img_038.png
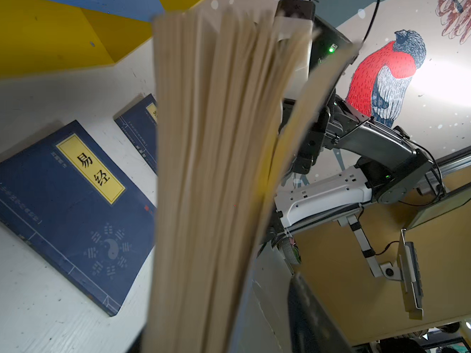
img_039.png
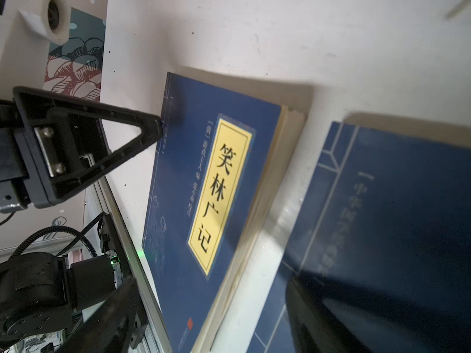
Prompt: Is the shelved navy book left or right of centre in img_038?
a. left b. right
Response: a

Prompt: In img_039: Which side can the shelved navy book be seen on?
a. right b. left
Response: a

